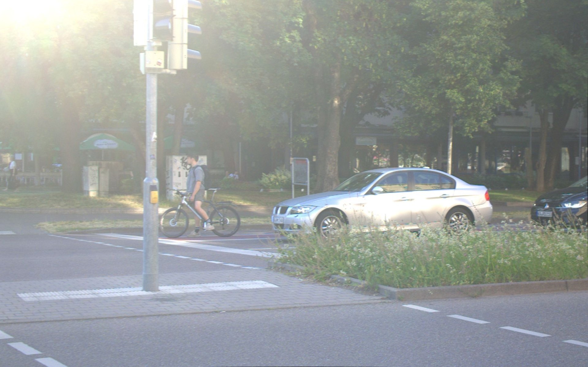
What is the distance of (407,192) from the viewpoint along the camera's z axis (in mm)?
20281

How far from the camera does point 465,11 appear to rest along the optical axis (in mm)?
29591

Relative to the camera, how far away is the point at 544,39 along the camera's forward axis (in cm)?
3816

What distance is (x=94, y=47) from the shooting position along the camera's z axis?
2821 centimetres

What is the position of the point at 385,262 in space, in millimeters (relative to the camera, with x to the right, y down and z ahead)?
(1028, 905, 11563)

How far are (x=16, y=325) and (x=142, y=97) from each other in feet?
66.8

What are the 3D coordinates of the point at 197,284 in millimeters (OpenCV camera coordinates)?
(-1054, 1161, 11718)

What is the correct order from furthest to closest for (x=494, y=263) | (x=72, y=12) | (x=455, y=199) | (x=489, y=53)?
1. (x=489, y=53)
2. (x=72, y=12)
3. (x=455, y=199)
4. (x=494, y=263)

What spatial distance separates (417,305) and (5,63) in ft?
71.8

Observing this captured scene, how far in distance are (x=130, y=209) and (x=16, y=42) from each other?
6047 millimetres

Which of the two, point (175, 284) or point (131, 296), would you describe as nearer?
point (131, 296)

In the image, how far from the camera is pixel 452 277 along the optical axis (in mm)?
10939

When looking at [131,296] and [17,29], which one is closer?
[131,296]

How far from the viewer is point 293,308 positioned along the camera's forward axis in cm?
1010

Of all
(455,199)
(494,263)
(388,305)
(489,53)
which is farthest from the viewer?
(489,53)

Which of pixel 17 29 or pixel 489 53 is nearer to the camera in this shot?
pixel 17 29

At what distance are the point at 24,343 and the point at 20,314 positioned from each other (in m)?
1.35

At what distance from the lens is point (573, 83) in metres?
34.4

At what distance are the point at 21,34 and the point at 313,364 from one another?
26811 millimetres

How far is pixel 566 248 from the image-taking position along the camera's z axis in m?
12.8

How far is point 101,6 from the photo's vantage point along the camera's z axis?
28.0 m

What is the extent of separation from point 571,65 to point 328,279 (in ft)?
78.8

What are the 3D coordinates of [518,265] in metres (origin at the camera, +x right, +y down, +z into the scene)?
(2.40, 0.90, 11.14)
